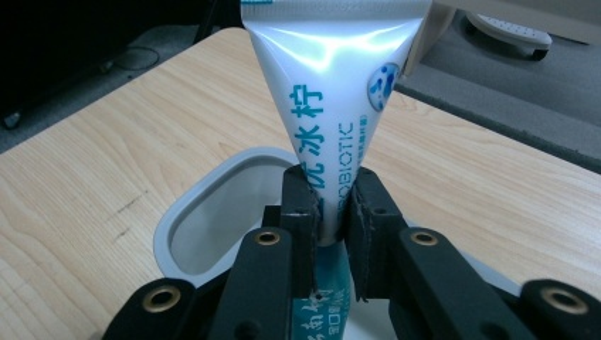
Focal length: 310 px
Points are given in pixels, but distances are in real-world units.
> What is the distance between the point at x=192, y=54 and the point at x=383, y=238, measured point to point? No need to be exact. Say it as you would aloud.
forty-one centimetres
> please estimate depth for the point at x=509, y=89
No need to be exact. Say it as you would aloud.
one hundred thirty-one centimetres
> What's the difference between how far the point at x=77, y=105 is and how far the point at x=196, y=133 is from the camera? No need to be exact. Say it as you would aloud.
ninety-five centimetres
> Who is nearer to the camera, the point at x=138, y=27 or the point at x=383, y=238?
the point at x=383, y=238
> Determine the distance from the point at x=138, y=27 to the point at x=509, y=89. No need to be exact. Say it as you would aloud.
one hundred sixty-two centimetres
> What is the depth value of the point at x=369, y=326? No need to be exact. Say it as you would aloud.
twenty-one centimetres
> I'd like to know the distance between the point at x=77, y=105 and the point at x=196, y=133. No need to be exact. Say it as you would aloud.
one hundred twenty-seven centimetres
